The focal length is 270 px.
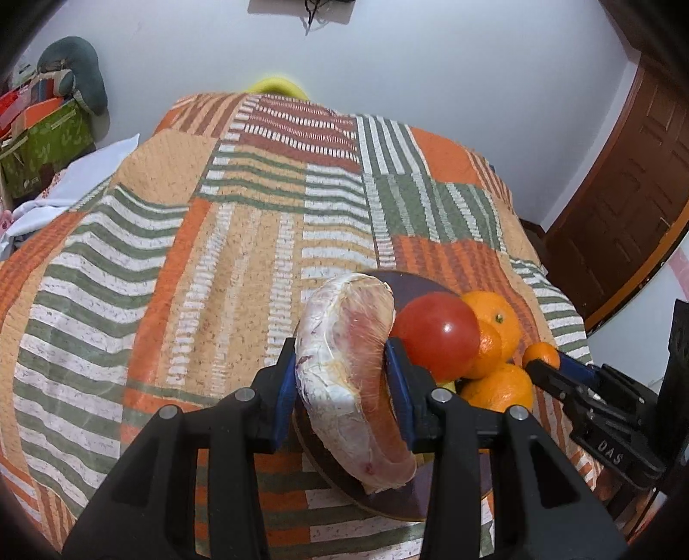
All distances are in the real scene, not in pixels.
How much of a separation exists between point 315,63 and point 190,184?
0.974 m

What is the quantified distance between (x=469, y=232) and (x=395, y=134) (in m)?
0.238

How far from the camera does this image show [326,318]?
0.102 metres

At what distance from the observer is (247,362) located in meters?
0.152

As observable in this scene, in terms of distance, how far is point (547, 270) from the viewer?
1.449 metres

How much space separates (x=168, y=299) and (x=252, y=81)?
1.114 metres

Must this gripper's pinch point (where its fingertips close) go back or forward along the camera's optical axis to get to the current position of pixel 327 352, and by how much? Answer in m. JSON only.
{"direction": "back", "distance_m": 0.037}

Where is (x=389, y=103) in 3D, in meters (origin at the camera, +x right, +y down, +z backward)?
(0.196, -0.790, -1.004)

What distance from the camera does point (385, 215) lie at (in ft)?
0.998

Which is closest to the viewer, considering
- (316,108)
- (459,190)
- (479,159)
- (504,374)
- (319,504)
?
(319,504)

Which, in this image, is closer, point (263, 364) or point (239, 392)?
point (239, 392)

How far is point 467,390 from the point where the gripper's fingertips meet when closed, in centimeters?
8.5

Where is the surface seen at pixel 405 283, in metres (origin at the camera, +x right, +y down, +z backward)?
(0.050, 0.005, -0.218)

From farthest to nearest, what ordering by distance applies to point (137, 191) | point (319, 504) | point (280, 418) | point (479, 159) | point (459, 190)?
point (479, 159)
point (459, 190)
point (137, 191)
point (319, 504)
point (280, 418)

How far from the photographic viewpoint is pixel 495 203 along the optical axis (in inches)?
15.10

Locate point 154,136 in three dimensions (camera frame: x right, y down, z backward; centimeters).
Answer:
(-24.2, -17.9, -23.4)

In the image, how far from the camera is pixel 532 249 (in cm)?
38.6

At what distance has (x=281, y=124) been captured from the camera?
33.8cm

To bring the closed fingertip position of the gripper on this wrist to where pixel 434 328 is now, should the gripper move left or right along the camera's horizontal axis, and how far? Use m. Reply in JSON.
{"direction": "right", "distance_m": 0.040}

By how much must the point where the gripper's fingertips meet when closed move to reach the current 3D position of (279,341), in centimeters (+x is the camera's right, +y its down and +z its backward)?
(-4.4, 0.8, -3.9)

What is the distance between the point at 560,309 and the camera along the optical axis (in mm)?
282

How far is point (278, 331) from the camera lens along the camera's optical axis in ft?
0.578

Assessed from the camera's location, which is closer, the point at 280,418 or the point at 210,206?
the point at 280,418

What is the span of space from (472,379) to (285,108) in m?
0.446

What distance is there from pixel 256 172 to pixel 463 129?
1.276m

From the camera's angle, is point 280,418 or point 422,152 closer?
point 280,418

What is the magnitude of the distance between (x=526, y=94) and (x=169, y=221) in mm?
1632
